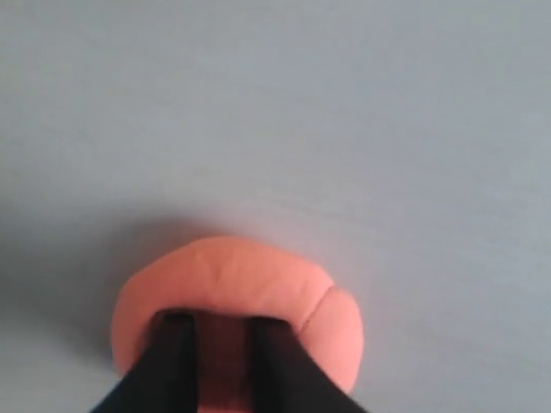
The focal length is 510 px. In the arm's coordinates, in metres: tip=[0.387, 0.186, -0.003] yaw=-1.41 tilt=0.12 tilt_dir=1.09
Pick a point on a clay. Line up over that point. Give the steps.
Clay: at (232, 272)
Spot straight below the gripper: (227, 352)
Offset right in the picture ≈ 0.001 m
Offset up in the picture ≈ 0.021 m
Picture right, in the arm's axes = (cos(yaw), sin(yaw)) = (cos(-1.41), sin(-1.41)) = (0.160, -0.987)
Picture up, in the arm's axes = (-sin(yaw), cos(yaw)) = (0.987, 0.160)
Move = offset right × picture right + offset up × picture up = 0.001 × (0.160, -0.987) + 0.021 × (0.987, 0.160) = (0.021, 0.002) m
New position = tip + move = (0.387, 0.186) + (0.021, 0.002) = (0.408, 0.188) m
Length of the move = √(0.021² + 0.002²) = 0.021 m
Lined up to begin with (within 0.02 m)? 0.021 ≥ 0.02, so no
